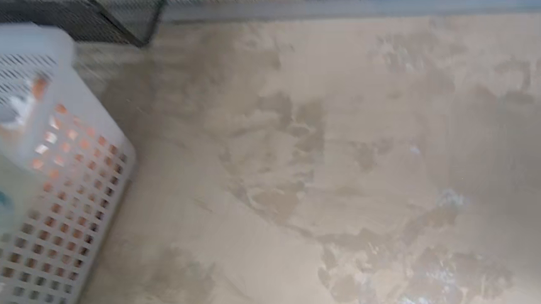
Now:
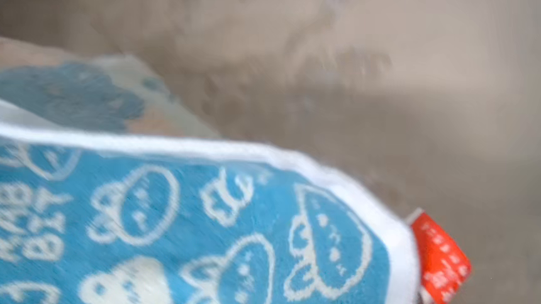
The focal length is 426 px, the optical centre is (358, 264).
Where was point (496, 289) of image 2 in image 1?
out of view
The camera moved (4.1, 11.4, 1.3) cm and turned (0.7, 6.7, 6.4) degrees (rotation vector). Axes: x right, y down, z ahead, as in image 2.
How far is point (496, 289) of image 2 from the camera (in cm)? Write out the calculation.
Same point in image 1: out of view, so can't triangulate
Depth by eye ≈ 19.8 cm
